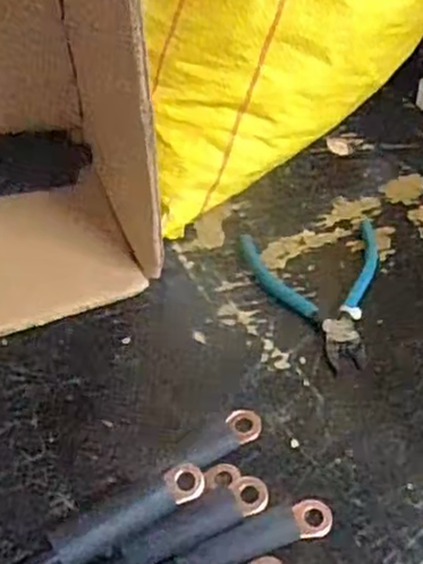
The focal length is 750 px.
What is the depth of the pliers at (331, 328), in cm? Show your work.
Edges: (361, 222), (361, 366)
Actual size across the view ≈ 9.1 cm
Size in pixels = 366 − 222 = 144 px
Depth = focal length × actual size / size in pixels = 750 × 9.1 / 144 = 47.4 cm
